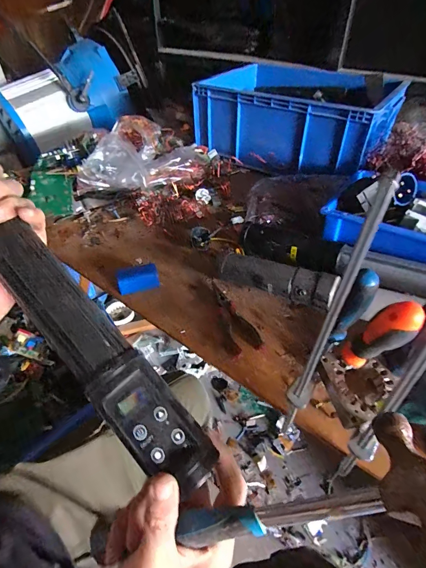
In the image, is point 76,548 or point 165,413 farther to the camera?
point 76,548

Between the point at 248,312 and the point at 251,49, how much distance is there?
117.5 centimetres

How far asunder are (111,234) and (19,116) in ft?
2.674

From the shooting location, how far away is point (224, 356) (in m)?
0.466

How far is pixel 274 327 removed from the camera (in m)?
0.504

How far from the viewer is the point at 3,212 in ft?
0.826

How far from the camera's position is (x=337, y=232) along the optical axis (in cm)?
57.1

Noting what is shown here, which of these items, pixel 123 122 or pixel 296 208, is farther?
pixel 123 122

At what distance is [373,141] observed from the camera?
0.739m

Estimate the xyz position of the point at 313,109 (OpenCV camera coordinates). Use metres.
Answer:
(0.226, -0.392, 0.729)

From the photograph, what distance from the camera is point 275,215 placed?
67.9 centimetres

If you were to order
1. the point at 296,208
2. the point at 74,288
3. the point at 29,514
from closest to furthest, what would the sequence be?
the point at 74,288 < the point at 29,514 < the point at 296,208

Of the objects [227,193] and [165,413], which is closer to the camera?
[165,413]

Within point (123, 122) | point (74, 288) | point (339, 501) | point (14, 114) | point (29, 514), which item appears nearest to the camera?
point (339, 501)

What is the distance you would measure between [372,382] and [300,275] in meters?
0.189

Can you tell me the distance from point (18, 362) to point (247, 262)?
21.85 inches

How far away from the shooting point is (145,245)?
0.644 metres

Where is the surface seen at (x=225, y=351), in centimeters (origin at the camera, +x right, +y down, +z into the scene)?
(1.8, 9.8, 46.8)

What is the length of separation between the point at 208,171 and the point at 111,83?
0.637m

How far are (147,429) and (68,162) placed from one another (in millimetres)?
721

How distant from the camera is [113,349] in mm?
240

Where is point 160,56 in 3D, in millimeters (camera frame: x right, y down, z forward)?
(-214, -932, 1329)

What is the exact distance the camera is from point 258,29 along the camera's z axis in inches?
47.17
